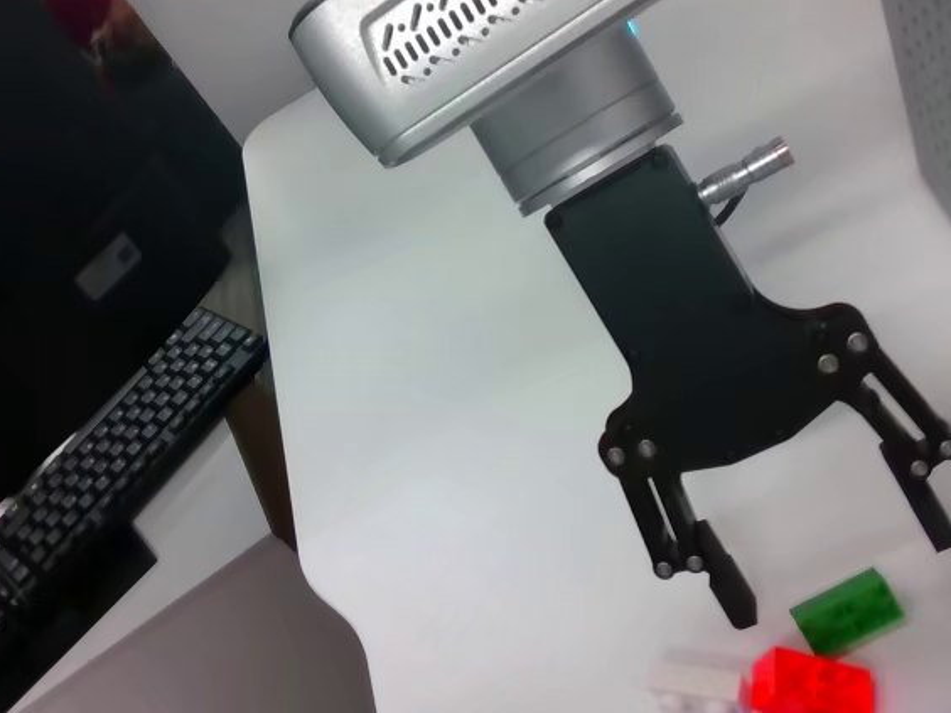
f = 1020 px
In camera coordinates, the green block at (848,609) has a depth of 33.7 centimetres.
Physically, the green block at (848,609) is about 3.1 centimetres in length.
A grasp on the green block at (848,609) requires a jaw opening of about 1.9 centimetres.
